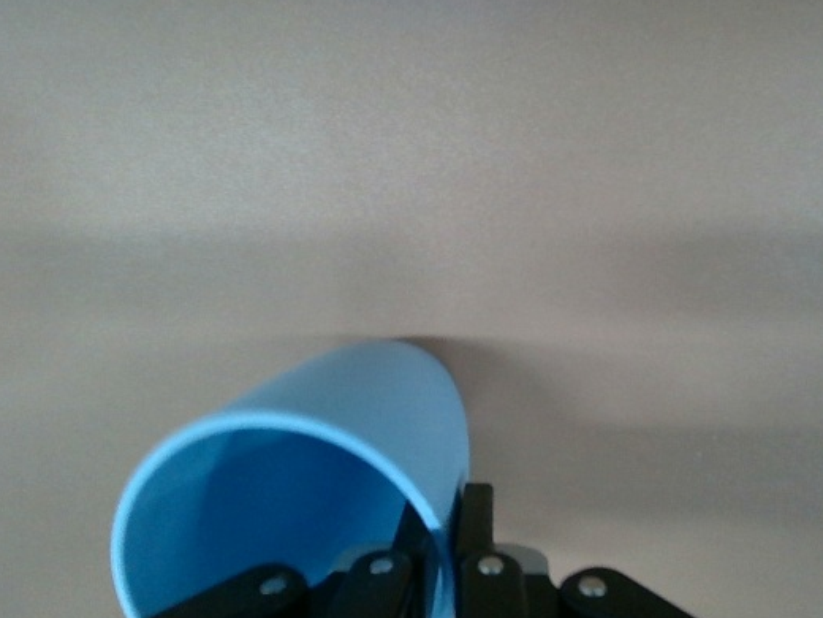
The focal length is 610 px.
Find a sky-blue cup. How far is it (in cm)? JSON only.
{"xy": [306, 469], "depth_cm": 20.1}
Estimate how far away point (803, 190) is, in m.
0.20
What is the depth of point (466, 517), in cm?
13.9
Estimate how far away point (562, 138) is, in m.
0.21
